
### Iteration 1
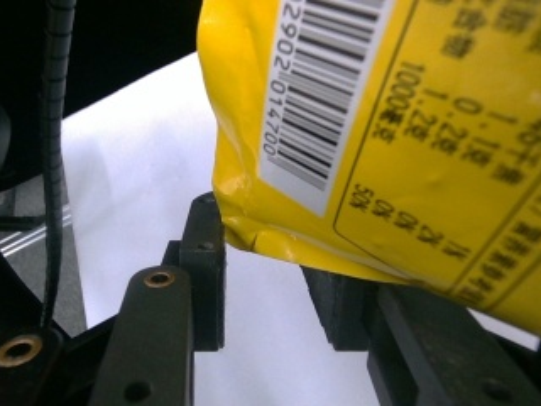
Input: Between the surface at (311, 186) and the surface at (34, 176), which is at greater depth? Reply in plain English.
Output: Comparing the surface at (311, 186) with the surface at (34, 176), the object at greater depth is the surface at (34, 176).
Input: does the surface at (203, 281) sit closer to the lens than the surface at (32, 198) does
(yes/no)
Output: yes
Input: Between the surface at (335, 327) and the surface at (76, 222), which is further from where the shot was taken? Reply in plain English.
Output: Of the surface at (76, 222) and the surface at (335, 327), the one farther from the camera is the surface at (76, 222).

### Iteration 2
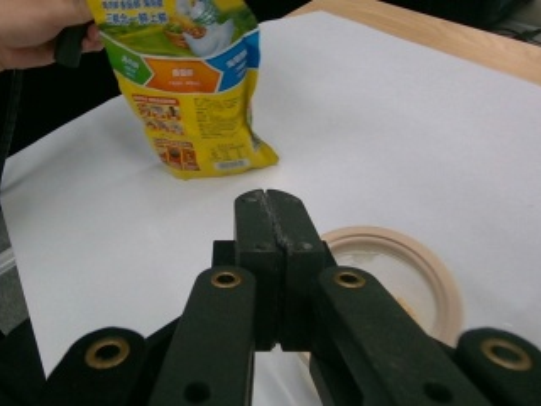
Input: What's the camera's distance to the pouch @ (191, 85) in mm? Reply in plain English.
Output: In this image, the depth of the pouch @ (191, 85) is roughly 285 millimeters.
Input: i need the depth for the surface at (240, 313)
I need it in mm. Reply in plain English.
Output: The distance between the lens and the surface at (240, 313) is 64 millimeters.
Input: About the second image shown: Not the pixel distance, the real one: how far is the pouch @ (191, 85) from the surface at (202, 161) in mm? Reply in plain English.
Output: The vector from the pouch @ (191, 85) to the surface at (202, 161) has a length of 82 millimeters.
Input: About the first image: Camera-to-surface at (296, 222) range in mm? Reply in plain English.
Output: In camera coordinates, the surface at (296, 222) has a depth of 70 millimeters.
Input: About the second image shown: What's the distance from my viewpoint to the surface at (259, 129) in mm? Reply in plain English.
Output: Along the camera's viewing axis, the surface at (259, 129) is 404 millimeters out.
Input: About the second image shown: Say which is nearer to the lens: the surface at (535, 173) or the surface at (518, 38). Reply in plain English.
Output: Of the surface at (535, 173) and the surface at (518, 38), the camera is closer to the surface at (535, 173).
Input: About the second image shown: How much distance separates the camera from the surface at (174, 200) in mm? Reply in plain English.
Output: The surface at (174, 200) has a depth from the camera of 360 millimeters.
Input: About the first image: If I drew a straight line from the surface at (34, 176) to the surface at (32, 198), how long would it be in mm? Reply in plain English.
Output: The direct distance between the surface at (34, 176) and the surface at (32, 198) works out to 88 millimeters.
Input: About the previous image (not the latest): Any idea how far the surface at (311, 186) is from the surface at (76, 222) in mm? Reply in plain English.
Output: The segment joining the surface at (311, 186) and the surface at (76, 222) has a length of 257 millimeters.
